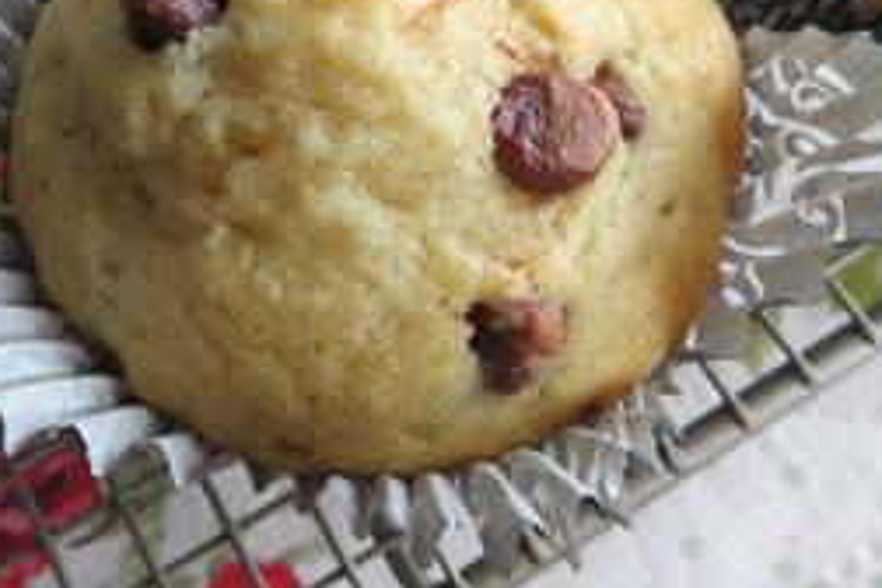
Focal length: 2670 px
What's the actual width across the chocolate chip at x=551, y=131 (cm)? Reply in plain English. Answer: 1.1 centimeters or so.
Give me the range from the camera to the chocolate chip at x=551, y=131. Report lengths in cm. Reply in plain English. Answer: Depth: 24.9 centimeters.
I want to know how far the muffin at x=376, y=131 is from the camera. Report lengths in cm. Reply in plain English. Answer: It's roughly 24.8 centimeters from the lens.
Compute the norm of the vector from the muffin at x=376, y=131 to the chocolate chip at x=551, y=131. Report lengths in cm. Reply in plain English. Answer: I get 1.6 centimeters.
